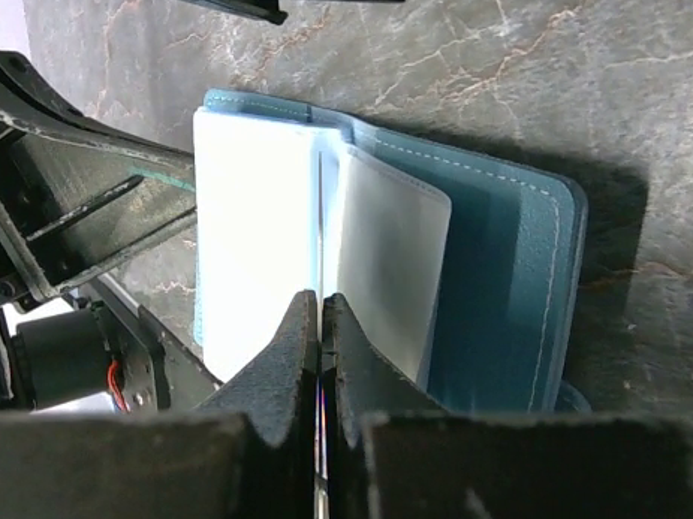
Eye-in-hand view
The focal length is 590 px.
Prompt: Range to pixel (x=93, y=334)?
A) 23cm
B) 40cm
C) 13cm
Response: B

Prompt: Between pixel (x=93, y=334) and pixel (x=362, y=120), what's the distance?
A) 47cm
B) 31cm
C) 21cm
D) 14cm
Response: B

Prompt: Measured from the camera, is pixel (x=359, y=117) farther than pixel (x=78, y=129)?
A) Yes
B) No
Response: B

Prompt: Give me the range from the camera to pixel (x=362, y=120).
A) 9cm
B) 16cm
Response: B

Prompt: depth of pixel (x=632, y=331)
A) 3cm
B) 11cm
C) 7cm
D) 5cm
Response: B

